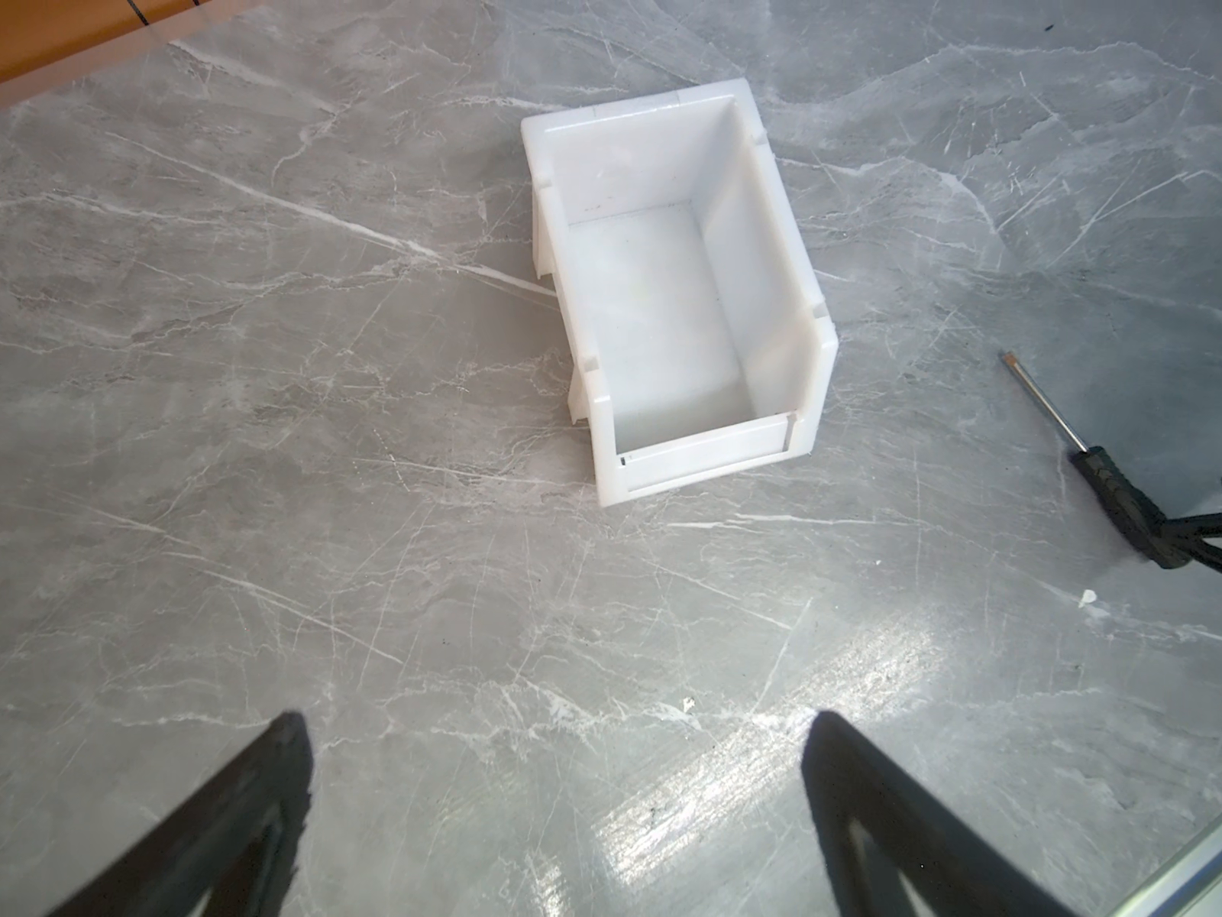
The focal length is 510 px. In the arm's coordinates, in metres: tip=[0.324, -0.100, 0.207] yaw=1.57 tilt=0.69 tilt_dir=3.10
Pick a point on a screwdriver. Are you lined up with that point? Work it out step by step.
Screwdriver: at (1136, 517)
Spot straight below the gripper: (548, 634)
Gap right in the picture ≈ 0.347 m
Gap up in the picture ≈ 0.057 m
Picture right, in the arm's axes = (cos(yaw), sin(yaw)) = (cos(1.57), sin(1.57)) = (0.001, 1.000)
Picture up, in the arm's axes = (-sin(yaw), cos(yaw)) = (-1.000, 0.001)
Move = gap right · picture right + gap up · picture up = 0.347 · (0.001, 1.000) + 0.057 · (-1.000, 0.001) = (-0.057, 0.347) m
Target = tip + move = (0.324, -0.100) + (-0.057, 0.347) = (0.267, 0.247) m
Length of the move = √((-0.057)² + 0.347²) = 0.352 m
Lined up (within 0.02 m)? 0.352 ≥ 0.02, so no
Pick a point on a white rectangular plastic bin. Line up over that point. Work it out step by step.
White rectangular plastic bin: at (667, 243)
Spot straight below the gripper: (548, 634)
Gap right in the picture ≈ 0.078 m
Gap up in the picture ≈ 0.224 m
Picture right, in the arm's axes = (cos(yaw), sin(yaw)) = (cos(1.57), sin(1.57)) = (0.001, 1.000)
Picture up, in the arm's axes = (-sin(yaw), cos(yaw)) = (-1.000, 0.001)
Move = gap right · picture right + gap up · picture up = 0.078 · (0.001, 1.000) + 0.224 · (-1.000, 0.001) = (-0.224, 0.078) m
Target = tip + move = (0.324, -0.100) + (-0.224, 0.078) = (0.100, -0.022) m
Length of the move = √((-0.224)² + 0.078²) = 0.237 m
Lined up already (within 0.02 m)? 0.237 ≥ 0.02, so no
